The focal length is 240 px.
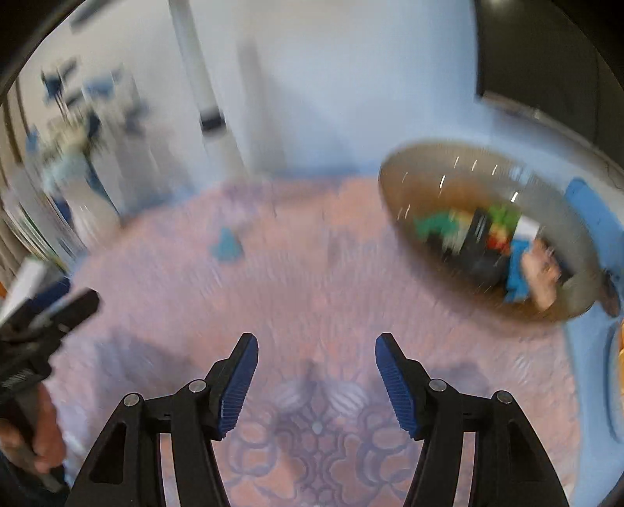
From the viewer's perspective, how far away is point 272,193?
0.308 m

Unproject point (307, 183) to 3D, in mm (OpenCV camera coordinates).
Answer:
(-10, -130, 319)

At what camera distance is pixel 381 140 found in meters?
0.336

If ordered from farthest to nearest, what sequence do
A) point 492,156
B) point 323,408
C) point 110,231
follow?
point 110,231, point 492,156, point 323,408

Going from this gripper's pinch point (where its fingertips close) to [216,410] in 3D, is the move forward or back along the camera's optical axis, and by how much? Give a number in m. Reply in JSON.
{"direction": "back", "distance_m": 0.066}

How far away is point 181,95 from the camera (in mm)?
274

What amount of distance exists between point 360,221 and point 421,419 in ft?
0.773

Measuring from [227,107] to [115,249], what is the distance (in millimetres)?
313

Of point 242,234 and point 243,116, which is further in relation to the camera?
point 243,116

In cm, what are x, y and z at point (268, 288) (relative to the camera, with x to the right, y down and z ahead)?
(-4.4, 1.2, 22.7)

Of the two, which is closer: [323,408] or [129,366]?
[323,408]

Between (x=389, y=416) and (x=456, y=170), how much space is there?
282 millimetres

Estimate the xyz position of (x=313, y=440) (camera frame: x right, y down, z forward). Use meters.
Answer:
(-0.001, 0.112, 0.137)

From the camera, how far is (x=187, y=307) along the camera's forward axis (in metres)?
0.226

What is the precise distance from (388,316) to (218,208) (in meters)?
0.256

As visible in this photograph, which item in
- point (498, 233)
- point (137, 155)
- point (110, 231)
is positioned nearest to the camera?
point (498, 233)

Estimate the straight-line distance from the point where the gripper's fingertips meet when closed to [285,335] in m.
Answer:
0.070

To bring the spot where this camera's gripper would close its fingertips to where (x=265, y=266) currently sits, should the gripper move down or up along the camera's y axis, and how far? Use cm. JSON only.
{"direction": "up", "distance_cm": 4.6}

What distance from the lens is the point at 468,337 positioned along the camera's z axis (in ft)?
0.535

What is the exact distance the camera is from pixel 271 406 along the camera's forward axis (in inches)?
6.13

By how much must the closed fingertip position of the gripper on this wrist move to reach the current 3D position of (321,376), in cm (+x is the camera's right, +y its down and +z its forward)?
(0.4, 3.8, 3.8)

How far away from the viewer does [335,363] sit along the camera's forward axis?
0.565 feet

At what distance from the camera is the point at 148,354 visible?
0.631ft

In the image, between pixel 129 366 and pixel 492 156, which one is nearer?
pixel 129 366

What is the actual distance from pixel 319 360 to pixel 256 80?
38.5 cm

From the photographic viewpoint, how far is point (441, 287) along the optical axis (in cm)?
19.8

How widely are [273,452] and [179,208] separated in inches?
14.32
